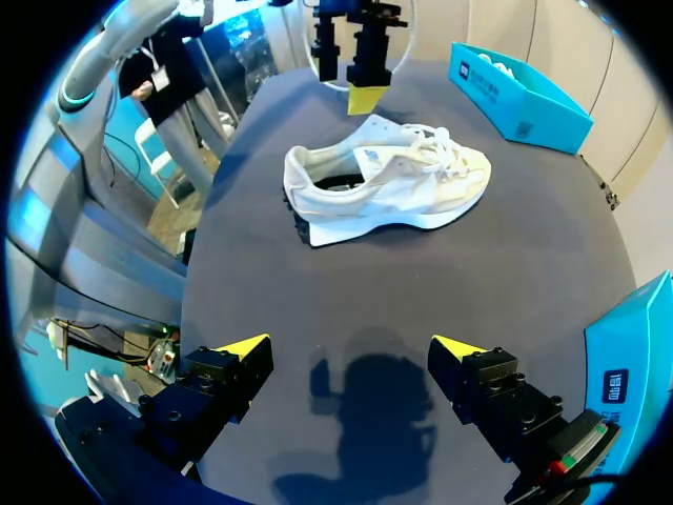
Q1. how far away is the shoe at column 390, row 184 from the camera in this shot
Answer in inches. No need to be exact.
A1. Roughly 8 inches.

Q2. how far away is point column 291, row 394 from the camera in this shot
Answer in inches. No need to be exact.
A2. Roughly 9 inches.

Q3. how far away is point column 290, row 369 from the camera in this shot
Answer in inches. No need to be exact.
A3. Roughly 9 inches.

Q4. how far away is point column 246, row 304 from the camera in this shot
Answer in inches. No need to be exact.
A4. Roughly 11 inches.

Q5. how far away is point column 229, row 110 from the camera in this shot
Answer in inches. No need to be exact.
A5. Roughly 56 inches.

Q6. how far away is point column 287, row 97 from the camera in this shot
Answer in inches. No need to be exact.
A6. Roughly 20 inches.

